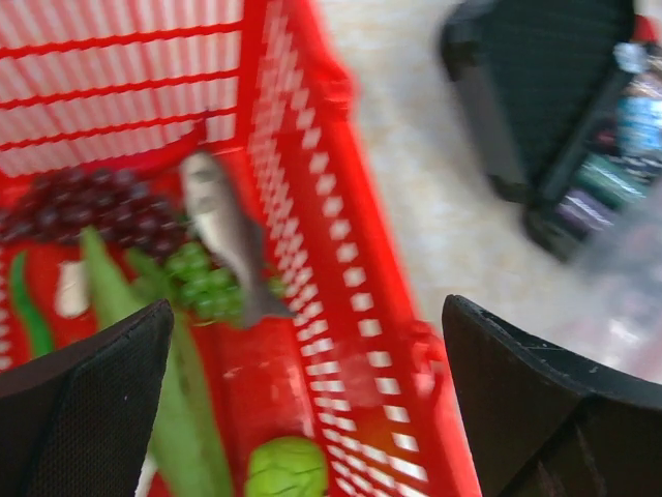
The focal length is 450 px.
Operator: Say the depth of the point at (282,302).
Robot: 15.8 in from the camera.
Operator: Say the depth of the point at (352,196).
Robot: 9.9 in from the camera.
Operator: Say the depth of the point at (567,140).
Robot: 20.5 in from the camera.
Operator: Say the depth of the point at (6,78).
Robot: 12.7 in from the camera.
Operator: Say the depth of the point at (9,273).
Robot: 15.7 in from the camera.
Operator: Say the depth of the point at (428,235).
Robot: 20.2 in from the camera.
